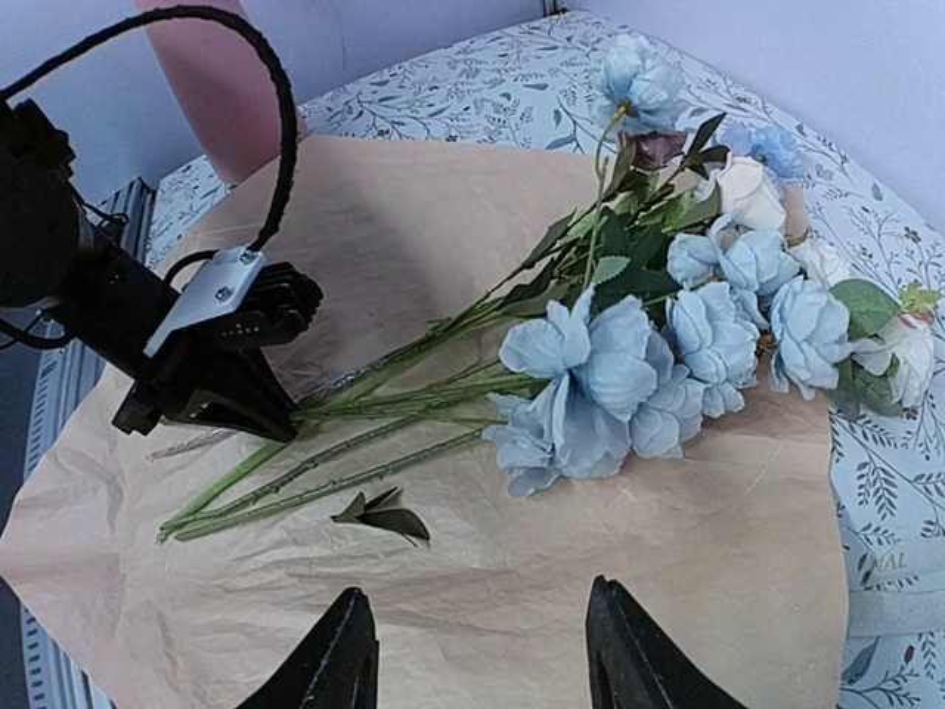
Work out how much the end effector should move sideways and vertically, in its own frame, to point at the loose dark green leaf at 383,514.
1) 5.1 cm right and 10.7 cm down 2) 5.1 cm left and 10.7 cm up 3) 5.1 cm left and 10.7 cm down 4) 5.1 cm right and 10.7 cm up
3)

